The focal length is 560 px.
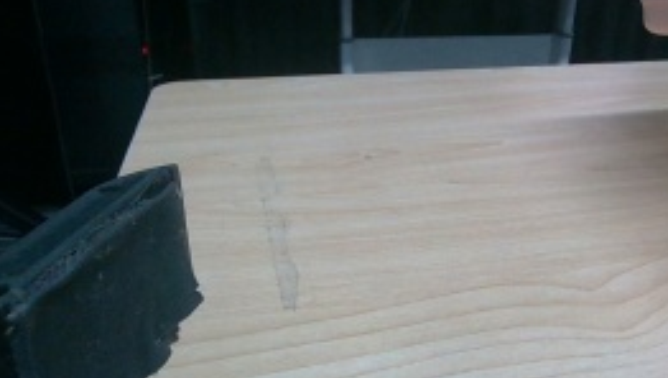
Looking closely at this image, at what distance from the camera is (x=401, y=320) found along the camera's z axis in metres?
0.20

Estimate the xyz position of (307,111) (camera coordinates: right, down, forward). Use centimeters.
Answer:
(-1.9, -5.8, 41.9)

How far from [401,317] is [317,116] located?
0.23m

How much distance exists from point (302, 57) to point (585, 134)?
0.91 m

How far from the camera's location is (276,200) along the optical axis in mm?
294

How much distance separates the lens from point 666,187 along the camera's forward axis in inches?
11.40

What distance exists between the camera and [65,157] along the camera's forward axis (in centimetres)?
114.1

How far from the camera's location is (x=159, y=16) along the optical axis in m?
1.03

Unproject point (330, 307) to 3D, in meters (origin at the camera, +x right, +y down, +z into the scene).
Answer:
(-0.001, 0.045, 0.214)

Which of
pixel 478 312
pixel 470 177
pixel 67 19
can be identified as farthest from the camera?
pixel 67 19

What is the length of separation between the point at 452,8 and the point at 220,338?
1.13 meters

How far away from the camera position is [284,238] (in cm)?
26.0

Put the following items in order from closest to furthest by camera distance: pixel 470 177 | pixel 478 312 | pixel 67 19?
pixel 478 312, pixel 470 177, pixel 67 19

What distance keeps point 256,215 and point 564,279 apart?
148mm

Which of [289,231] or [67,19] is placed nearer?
[289,231]

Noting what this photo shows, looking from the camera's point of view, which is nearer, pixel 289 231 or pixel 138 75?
pixel 289 231

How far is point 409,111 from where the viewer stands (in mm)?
416

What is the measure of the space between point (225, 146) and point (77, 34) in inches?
32.12

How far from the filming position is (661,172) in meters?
0.31

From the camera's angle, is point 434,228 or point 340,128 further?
point 340,128

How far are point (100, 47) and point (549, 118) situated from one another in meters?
0.90

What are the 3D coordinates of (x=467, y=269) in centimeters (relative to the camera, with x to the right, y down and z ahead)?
(5.7, 3.4, 23.1)

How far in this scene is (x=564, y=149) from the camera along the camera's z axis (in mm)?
342
